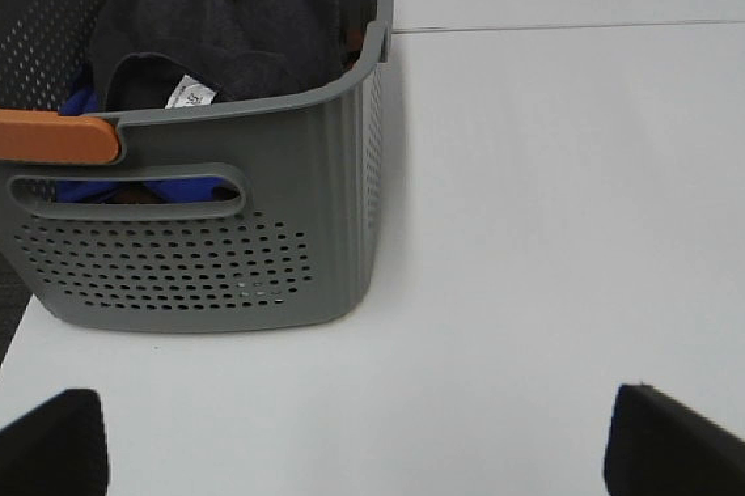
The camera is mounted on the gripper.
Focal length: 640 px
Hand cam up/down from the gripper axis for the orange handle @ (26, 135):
up
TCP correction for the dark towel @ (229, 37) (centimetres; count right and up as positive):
[-9.2, +5.8]
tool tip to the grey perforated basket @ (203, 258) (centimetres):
27.2
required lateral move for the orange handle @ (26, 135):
left
